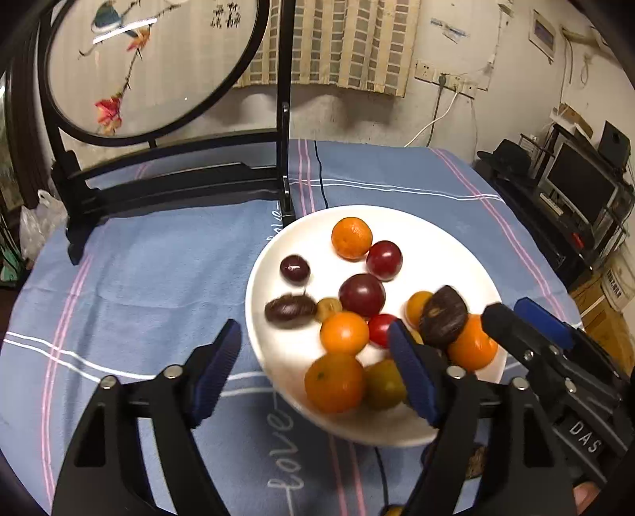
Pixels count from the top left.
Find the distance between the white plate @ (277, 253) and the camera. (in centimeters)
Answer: 23.2 cm.
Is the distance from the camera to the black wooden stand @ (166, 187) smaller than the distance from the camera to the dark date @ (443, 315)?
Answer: Nope.
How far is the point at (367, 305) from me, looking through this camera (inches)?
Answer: 7.5 in.
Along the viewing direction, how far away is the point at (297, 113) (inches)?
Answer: 32.9 in.
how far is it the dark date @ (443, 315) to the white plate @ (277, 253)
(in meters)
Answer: 0.156 m.
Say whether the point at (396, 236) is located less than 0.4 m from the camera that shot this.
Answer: Yep.
